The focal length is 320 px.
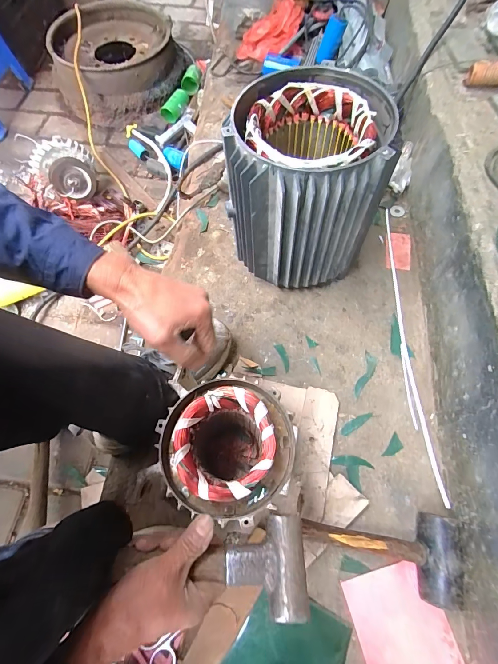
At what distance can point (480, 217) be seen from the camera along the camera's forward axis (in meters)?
0.482

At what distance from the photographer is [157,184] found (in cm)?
99.9

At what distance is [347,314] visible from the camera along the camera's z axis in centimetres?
61.0

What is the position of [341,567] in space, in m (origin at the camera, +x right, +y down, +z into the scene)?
(0.129, 0.330, 0.446)

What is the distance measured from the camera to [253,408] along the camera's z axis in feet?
1.189

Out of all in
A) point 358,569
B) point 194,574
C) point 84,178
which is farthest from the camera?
point 84,178

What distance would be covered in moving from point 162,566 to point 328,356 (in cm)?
39.6

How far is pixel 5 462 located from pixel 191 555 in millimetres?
577

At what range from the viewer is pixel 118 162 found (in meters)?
1.047

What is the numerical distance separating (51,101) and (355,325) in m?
1.442

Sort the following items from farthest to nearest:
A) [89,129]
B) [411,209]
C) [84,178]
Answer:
[89,129]
[84,178]
[411,209]

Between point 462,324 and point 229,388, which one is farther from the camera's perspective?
point 462,324

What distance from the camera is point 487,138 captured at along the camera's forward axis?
556mm

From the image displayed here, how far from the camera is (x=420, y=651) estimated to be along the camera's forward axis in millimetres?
409

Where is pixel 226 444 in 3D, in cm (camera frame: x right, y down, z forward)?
(-3.4, 16.5, 46.8)

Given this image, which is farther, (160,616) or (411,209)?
(411,209)

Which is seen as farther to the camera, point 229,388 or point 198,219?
point 198,219

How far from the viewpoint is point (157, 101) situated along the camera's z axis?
1.116 metres

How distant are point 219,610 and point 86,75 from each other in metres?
1.430

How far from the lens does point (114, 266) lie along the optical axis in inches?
12.79

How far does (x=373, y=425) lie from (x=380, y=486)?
0.090 m

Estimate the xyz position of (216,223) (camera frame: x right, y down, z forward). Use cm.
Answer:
(-7.4, -24.5, 71.8)

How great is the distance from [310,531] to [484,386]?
0.997ft
